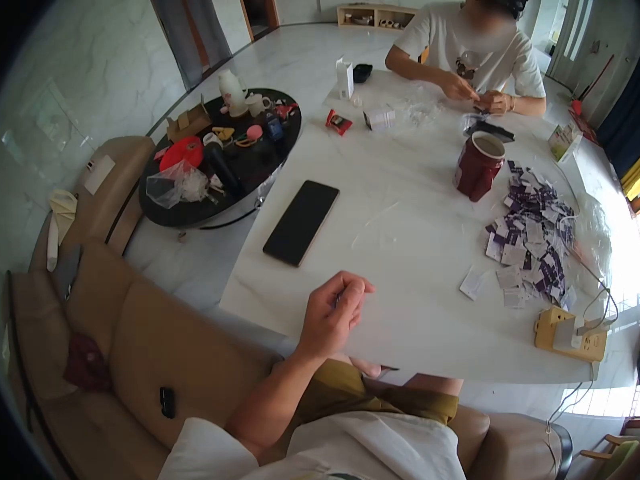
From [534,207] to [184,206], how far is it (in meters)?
2.69

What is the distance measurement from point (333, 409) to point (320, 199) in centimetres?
49.2

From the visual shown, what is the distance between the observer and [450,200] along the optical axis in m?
0.42

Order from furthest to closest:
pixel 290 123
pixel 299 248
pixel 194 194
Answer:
pixel 290 123 → pixel 194 194 → pixel 299 248

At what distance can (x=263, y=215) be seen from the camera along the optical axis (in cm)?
45.1

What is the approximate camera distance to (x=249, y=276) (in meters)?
0.40

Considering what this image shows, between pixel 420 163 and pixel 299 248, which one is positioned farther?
pixel 420 163

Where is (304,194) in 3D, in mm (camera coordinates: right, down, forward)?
(-30, -84, 452)

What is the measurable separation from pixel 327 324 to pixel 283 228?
0.661 ft

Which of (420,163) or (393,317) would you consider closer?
(393,317)

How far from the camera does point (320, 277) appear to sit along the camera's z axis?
1.261ft

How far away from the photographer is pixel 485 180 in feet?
1.13

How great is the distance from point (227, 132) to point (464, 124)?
103.2 centimetres

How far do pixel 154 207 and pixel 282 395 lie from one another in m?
2.34

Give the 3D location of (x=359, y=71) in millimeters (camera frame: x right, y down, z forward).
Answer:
(108, -519, 621)

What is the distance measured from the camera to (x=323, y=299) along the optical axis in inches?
11.56

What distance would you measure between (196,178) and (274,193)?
64.3cm

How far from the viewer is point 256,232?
43.5cm

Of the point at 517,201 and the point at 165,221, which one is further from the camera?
the point at 165,221

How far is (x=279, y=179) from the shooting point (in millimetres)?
486

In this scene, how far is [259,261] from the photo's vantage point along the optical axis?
410 mm

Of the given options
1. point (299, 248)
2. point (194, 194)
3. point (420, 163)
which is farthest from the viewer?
point (194, 194)

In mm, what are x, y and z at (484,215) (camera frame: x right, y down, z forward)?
(310, -47, 389)
